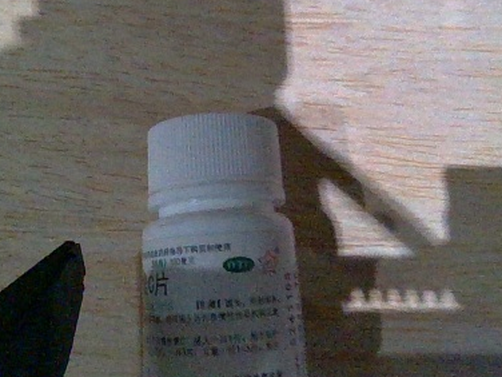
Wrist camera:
alignment move for the medicine bottle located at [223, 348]? Answer in inches.
Answer: 0.5 inches to the left, 0.2 inches down.
